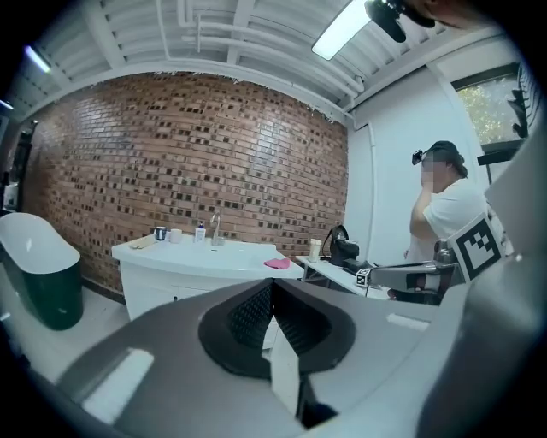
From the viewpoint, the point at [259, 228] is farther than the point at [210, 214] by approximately 147 mm.
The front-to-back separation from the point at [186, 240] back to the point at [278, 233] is 319 mm.
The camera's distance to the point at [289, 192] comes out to 1205 mm.
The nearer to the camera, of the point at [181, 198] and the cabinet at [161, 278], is the cabinet at [161, 278].
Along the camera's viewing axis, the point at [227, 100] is 943 mm out.
